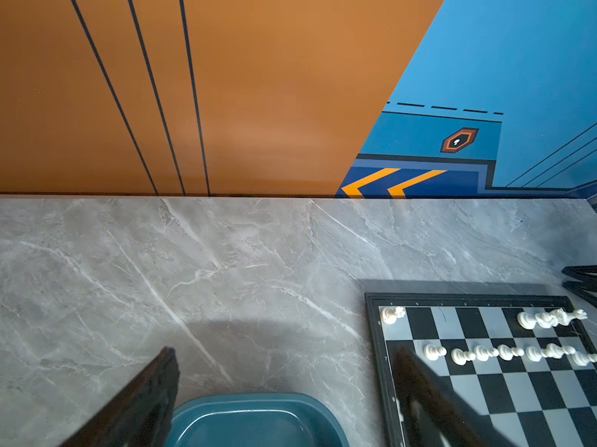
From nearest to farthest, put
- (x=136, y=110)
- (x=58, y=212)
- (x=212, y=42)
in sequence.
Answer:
1. (x=212, y=42)
2. (x=136, y=110)
3. (x=58, y=212)

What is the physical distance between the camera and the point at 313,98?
0.861 feet

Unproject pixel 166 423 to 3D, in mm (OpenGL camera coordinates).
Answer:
(-45, -63, -83)

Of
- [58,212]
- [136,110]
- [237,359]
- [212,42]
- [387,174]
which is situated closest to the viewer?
[212,42]

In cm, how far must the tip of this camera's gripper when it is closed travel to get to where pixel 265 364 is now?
20.9

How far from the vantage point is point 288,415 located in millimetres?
257

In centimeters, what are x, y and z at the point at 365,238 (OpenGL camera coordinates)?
(9.7, -2.1, -38.0)

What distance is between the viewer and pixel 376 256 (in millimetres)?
371

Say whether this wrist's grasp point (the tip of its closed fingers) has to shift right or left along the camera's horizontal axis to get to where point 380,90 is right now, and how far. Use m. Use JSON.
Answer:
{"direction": "right", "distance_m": 0.091}

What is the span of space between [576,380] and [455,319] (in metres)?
0.156

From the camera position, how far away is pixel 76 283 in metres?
0.269

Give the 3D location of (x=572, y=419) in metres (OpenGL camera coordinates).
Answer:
(0.313, -0.210, -0.308)

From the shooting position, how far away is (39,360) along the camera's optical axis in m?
0.234

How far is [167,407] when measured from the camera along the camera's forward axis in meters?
0.084

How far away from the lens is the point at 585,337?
360 millimetres

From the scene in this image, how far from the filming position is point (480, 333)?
1.095 feet

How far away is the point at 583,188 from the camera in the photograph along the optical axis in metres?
0.528

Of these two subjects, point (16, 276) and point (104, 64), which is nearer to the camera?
point (104, 64)

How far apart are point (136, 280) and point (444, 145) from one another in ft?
1.415

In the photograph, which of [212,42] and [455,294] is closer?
[212,42]

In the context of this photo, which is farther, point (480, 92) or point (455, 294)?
point (455, 294)

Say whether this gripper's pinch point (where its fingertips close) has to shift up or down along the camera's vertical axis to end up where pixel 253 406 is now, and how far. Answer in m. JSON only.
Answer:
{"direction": "down", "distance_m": 0.121}

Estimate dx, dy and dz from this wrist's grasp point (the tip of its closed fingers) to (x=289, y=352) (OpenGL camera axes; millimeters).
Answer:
(-6, -89, -193)

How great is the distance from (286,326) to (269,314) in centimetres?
2.3

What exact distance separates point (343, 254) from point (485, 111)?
0.787 feet

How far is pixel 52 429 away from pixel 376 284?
1.199 feet

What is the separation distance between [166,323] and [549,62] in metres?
0.480
